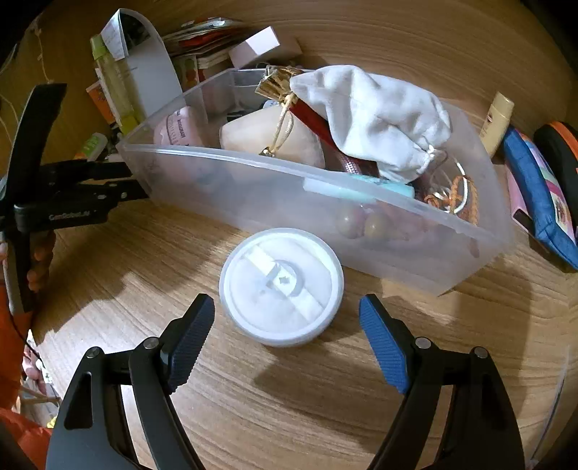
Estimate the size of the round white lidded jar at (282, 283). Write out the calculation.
Real span ≈ 6.2 cm
Edge pixels: (251, 337), (312, 234)
Span in pixels = √((312 - 251)² + (337 - 234)²) = 120 px
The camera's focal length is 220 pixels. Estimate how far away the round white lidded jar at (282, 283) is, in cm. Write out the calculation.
Distance = focal length × real span / span in pixels = 220 × 6.2 / 120 = 11.4 cm
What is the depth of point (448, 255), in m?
0.086
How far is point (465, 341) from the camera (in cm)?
10.2
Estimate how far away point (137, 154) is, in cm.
12.1
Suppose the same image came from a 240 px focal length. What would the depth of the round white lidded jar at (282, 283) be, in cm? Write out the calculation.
Distance = focal length × real span / span in pixels = 240 × 6.2 / 120 = 12.4 cm
